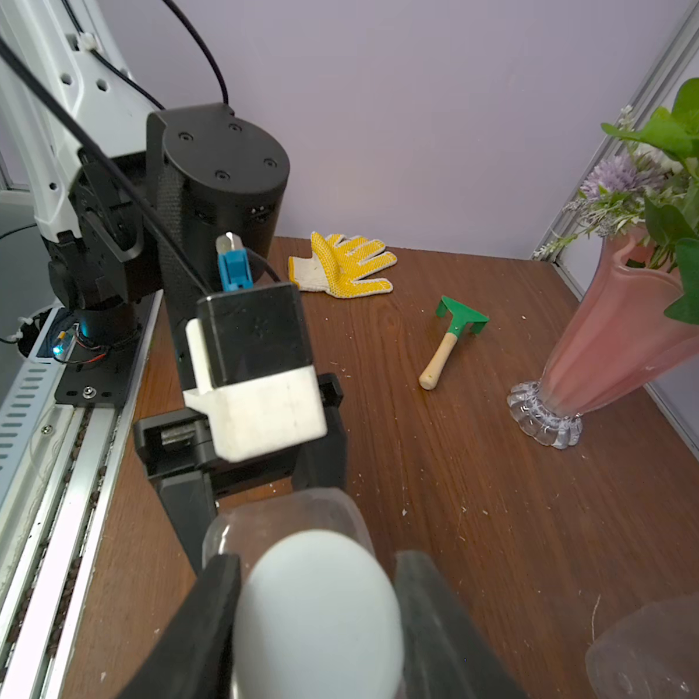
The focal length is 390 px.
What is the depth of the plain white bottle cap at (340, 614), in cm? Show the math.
True size ≈ 3.2 cm
Endpoints: (236, 614), (399, 614)
Apparent size = 399 − 236 = 163 px
Distance from the camera = focal length × true size / apparent size = 390 × 3.2 / 163 = 7.7 cm
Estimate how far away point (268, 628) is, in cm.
7.5
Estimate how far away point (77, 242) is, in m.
0.363
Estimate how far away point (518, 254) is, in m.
0.798
